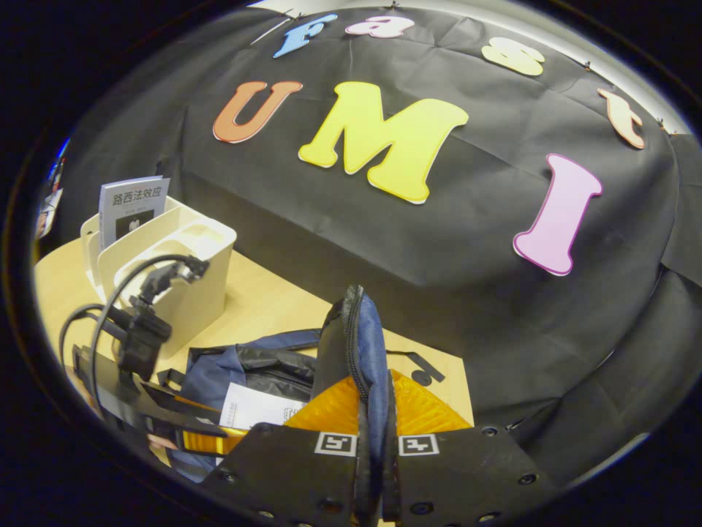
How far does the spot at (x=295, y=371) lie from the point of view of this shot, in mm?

333

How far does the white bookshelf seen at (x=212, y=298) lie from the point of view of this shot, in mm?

375

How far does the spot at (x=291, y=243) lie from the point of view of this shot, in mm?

606

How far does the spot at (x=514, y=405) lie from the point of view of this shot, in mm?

475

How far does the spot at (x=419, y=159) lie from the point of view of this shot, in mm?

448

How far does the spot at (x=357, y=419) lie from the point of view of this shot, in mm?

79

